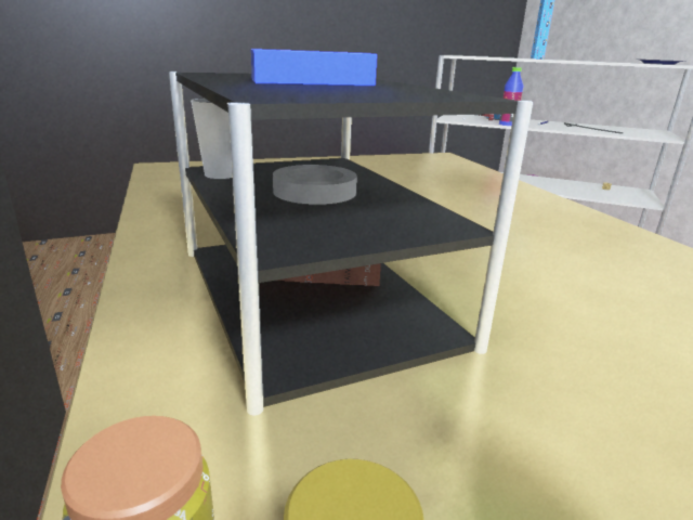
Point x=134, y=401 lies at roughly 47.0 centimeters from the camera.
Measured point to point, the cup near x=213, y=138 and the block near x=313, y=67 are 18.5 centimeters apart.
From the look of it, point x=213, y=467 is 40.0 centimeters from the camera.
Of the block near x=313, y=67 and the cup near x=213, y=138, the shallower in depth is the block.
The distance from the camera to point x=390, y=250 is 46.1 centimeters.
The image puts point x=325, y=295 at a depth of 66.2 centimeters.
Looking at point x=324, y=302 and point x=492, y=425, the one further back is point x=324, y=302.
